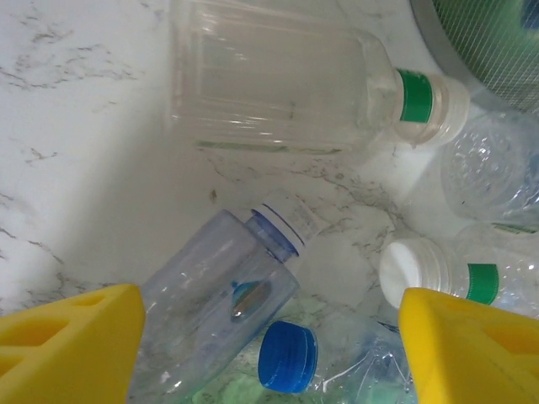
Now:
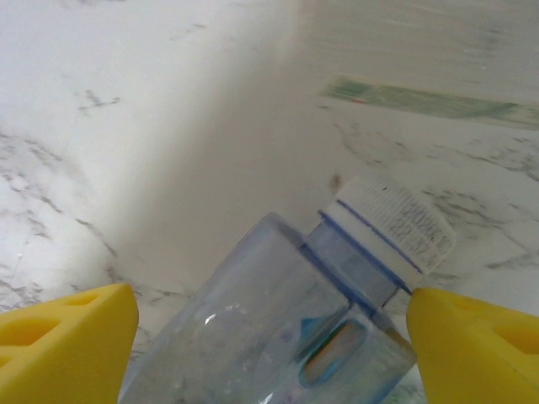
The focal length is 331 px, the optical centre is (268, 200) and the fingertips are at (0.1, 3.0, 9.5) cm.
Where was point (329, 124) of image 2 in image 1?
[205, 159]
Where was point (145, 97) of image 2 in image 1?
[76, 151]
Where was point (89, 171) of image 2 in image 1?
[36, 206]
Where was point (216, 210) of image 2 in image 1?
[137, 222]
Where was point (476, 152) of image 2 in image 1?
[294, 169]
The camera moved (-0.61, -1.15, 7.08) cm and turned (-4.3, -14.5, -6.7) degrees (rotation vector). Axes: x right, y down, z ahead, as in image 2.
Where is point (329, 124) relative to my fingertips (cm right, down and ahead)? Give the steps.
In image 1: (205, 159)
Lens distortion: small
With the camera's turn undone = (205, 159) rotated by (4.3, 14.5, 6.7) degrees = (296, 132)
Shift in x = 296 − 329 = -33 px
Pixels from centre = 296 − 268 = 28 px
Depth = (focal length × move right − pixels from centre × move ahead) ÷ shift = (331 × (-0.61) − 28 × 7.08) ÷ (-33) = (-201.91 − 198.24) ÷ (-33) = -400.15 ÷ (-33) = 12.1 cm
Right of the camera = (x − centre x) × depth ÷ focal length = (329 − 268) × 12.1 ÷ 331 = 2.2 cm
Down from the camera = (y − centre y) × depth ÷ focal length = (124 − 200) × 12.1 ÷ 331 = -2.8 cm
Offset = (right, down, depth) − fingertips = (2.2, -2.8, 12.1) − (0.1, 3.0, 9.5) = (2.1, -5.8, 2.6) cm
Between the fingers? no
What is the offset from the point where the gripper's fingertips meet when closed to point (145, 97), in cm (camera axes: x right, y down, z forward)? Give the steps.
In image 1: (76, 151)
Lens distortion: small
With the camera's turn undone = (76, 151) rotated by (4.3, 14.5, 6.7) degrees = (181, 116)
Shift in x = 181 − 145 = 36 px
Pixels from centre = 181 − 268 = -87 px
Depth = (focal length × move right − pixels from centre × move ahead) ÷ shift = (331 × (-0.61) − (-87) × 7.08) ÷ 36 = (-201.91 − (-615.96)) ÷ 36 = 414.05 ÷ 36 = 11.5 cm
Right of the camera = (x − centre x) × depth ÷ focal length = (145 − 268) × 11.5 ÷ 331 = -4.3 cm
Down from the camera = (y − centre y) × depth ÷ focal length = (97 − 200) × 11.5 ÷ 331 = -3.6 cm
Offset = (right, down, depth) − fingertips = (-4.3, -3.6, 11.5) − (0.1, 3.0, 9.5) = (-4.4, -6.6, 2.0) cm
Between the fingers? no
